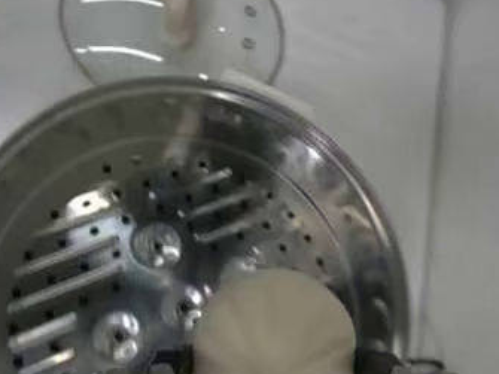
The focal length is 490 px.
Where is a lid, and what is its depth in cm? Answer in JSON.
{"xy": [157, 20], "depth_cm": 61.4}
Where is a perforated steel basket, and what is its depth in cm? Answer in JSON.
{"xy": [166, 185], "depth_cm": 39.5}
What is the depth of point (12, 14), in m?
0.576
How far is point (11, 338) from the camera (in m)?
0.335
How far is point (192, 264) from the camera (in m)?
0.382
